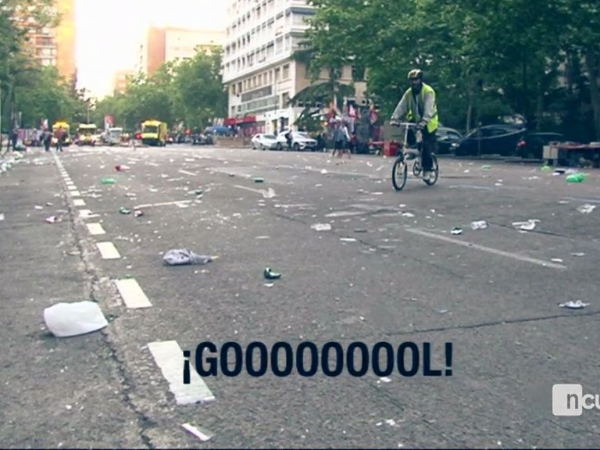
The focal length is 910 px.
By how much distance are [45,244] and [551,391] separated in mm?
6917

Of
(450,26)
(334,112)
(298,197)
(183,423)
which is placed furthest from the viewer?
(334,112)

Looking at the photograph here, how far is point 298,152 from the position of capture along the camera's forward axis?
56.7 meters

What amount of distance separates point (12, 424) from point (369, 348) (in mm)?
1963

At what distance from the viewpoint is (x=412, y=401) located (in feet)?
13.7

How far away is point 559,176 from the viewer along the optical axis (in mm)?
21882

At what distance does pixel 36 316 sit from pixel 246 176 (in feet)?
53.4

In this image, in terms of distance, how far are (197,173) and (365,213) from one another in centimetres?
1316

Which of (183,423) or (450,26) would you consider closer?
(183,423)

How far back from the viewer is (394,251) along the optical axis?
876cm

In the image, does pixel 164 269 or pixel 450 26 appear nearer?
pixel 164 269

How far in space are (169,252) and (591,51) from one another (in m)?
30.7

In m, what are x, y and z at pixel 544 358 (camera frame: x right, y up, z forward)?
(1.31, -0.72, 4.87)

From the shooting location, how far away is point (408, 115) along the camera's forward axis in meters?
15.9

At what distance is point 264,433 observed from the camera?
379 centimetres

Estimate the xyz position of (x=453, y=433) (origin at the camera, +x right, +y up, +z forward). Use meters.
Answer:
(0.64, -0.86, 3.77)

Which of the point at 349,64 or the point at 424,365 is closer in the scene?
the point at 424,365

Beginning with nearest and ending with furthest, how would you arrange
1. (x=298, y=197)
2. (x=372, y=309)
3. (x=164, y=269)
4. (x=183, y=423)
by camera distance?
(x=183, y=423), (x=372, y=309), (x=164, y=269), (x=298, y=197)

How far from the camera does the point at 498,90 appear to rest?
45.7m

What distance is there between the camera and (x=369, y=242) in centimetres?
946

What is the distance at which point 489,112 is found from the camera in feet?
165

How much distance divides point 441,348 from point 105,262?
4.26 m

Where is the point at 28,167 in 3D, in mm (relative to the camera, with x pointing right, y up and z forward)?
(-9702, 2053, 32880)
